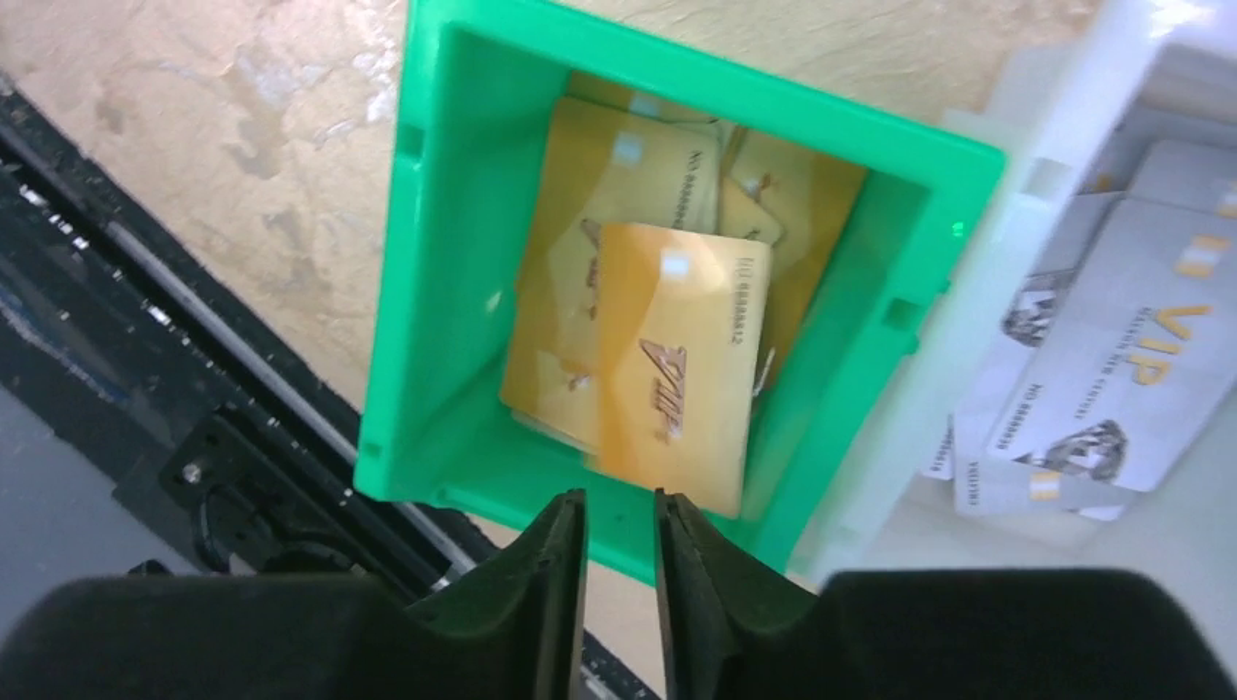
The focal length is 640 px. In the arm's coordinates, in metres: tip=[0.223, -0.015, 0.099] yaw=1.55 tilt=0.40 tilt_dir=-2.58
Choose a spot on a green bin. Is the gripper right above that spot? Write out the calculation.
Green bin: at (452, 455)
Spot straight below the gripper: (660, 404)
Gap right in the image ≈ -0.074 m
Gap up in the image ≈ -0.030 m
Image right, in the arm's axes = (cos(yaw), sin(yaw)) = (cos(1.55), sin(1.55)) = (0.021, 1.000)
Image up, in the arm's axes = (-sin(yaw), cos(yaw)) = (-1.000, 0.021)
Move = gap right * image right + gap up * image up = -0.074 * (0.021, 1.000) + (-0.030) * (-1.000, 0.021) = (0.028, -0.075) m
New position = tip + move = (0.223, -0.015) + (0.028, -0.075) = (0.251, -0.090) m
Distance to move = sqrt(0.028^2 + (-0.075)^2) = 0.080 m
Lined up (within 0.02 m)? 0.080 >= 0.02, so no
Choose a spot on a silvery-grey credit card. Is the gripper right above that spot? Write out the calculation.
Silvery-grey credit card: at (1126, 378)
Spot straight below the gripper: (660, 404)
Gap right in the image ≈ 0.136 m
Gap up in the image ≈ 0.012 m
Image right, in the arm's axes = (cos(yaw), sin(yaw)) = (cos(1.55), sin(1.55)) = (0.021, 1.000)
Image up, in the arm's axes = (-sin(yaw), cos(yaw)) = (-1.000, 0.021)
Move = gap right * image right + gap up * image up = 0.136 * (0.021, 1.000) + 0.012 * (-1.000, 0.021) = (-0.009, 0.136) m
New position = tip + move = (0.223, -0.015) + (-0.009, 0.136) = (0.214, 0.121) m
Distance to move = sqrt((-0.009)^2 + 0.136^2) = 0.136 m
Lined up (within 0.02 m)? 0.136 >= 0.02, so no
